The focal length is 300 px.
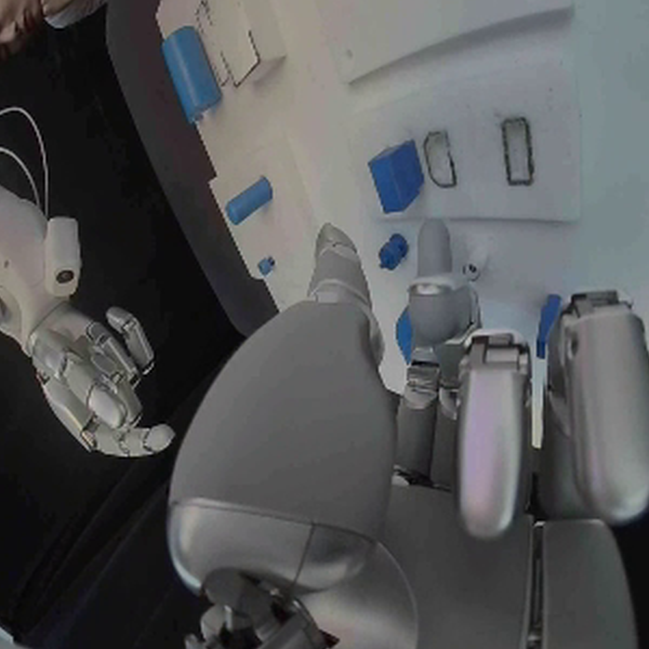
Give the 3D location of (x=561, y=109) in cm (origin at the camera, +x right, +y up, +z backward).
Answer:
(8.3, 6.4, -7.1)

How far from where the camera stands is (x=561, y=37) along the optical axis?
61 millimetres

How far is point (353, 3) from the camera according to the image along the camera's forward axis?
10.3 cm

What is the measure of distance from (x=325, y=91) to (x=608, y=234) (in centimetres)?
15.5

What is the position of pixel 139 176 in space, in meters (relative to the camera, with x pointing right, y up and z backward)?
(-0.466, 0.281, -0.624)

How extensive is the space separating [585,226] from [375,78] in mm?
112

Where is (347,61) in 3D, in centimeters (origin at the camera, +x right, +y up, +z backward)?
(0.7, 10.3, -12.2)

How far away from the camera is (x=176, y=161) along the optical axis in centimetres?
34.7

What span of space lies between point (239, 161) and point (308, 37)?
0.391ft

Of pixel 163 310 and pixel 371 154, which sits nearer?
pixel 371 154

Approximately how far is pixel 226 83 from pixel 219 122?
0.132 ft

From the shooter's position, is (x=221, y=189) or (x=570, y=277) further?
(x=221, y=189)

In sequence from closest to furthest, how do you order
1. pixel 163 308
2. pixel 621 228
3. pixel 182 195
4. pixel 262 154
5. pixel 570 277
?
pixel 621 228 < pixel 570 277 < pixel 262 154 < pixel 182 195 < pixel 163 308

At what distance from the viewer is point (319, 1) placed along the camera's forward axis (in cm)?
11.3

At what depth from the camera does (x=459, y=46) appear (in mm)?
89

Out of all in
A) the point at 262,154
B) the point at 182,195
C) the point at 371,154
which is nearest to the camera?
the point at 371,154

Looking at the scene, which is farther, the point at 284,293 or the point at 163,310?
the point at 163,310

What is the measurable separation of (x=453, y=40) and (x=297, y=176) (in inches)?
5.02

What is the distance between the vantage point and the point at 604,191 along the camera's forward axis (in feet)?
0.25

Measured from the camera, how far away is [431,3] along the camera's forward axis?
3.25 inches

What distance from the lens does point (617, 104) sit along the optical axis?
0.187 feet

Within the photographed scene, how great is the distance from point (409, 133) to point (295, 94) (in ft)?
0.28

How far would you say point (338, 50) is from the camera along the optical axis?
0.12m
